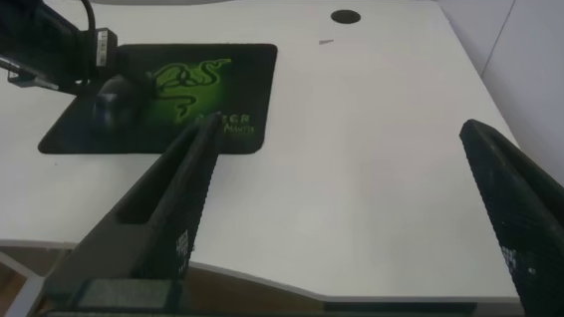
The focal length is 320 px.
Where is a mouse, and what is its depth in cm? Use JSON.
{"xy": [121, 98], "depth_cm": 41.1}
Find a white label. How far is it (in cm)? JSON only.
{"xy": [103, 34], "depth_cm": 33.6}
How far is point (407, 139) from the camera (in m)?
0.400
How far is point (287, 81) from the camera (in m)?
0.483
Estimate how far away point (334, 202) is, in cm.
33.8
